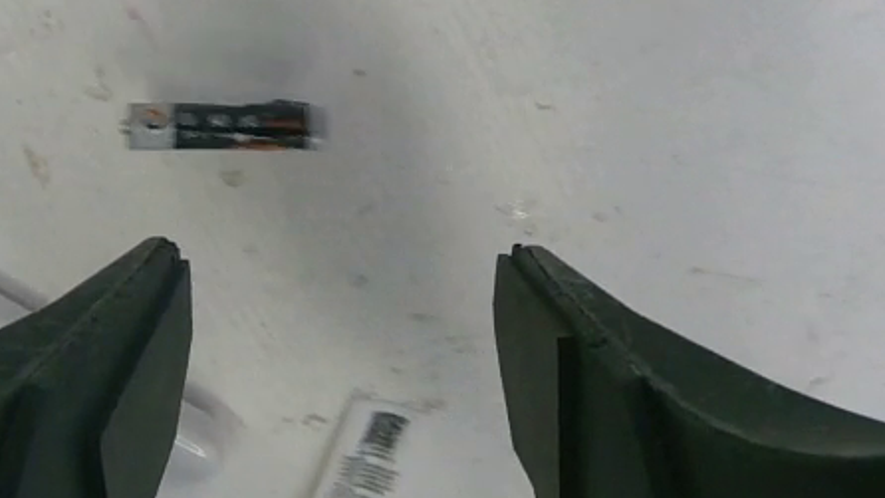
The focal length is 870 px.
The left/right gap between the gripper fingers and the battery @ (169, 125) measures 4 centimetres left.
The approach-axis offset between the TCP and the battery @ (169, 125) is 4 centimetres.
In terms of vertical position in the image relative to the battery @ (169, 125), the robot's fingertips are further down.
